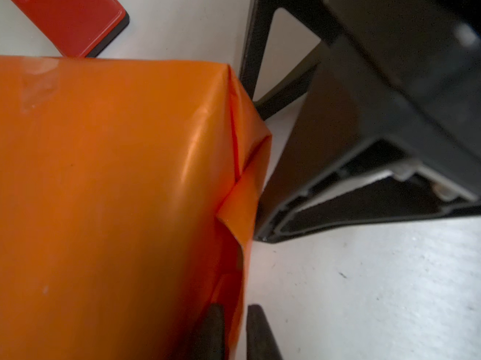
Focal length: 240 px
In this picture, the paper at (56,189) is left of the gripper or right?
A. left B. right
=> A
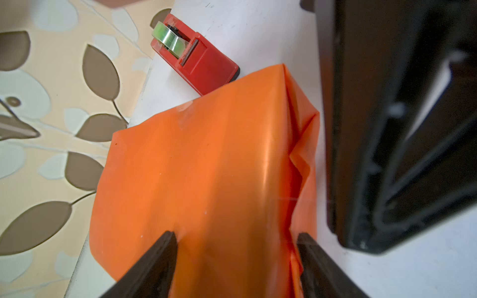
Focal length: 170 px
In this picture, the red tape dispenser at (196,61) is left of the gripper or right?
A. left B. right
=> A
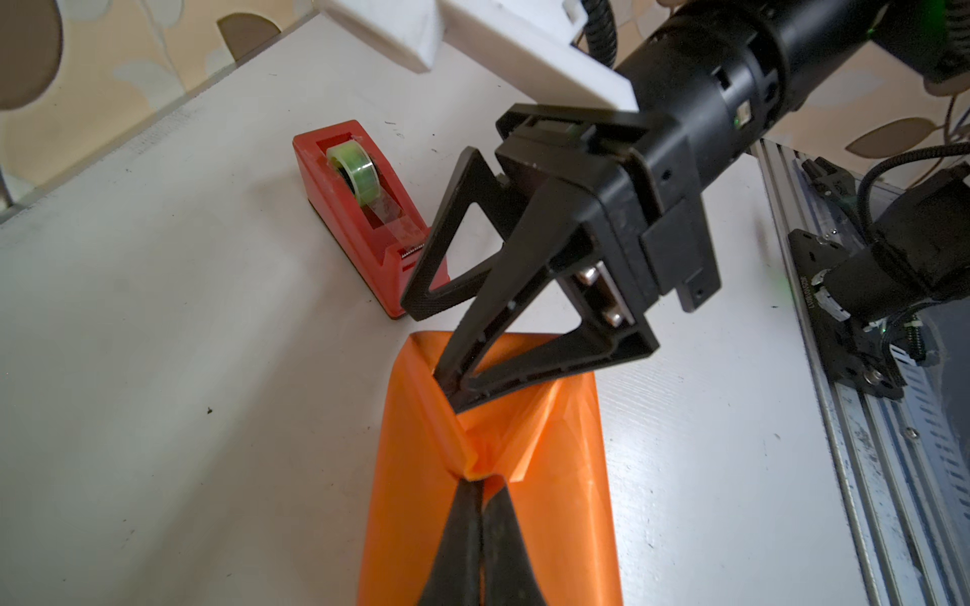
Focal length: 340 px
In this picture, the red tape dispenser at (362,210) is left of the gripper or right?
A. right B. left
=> B
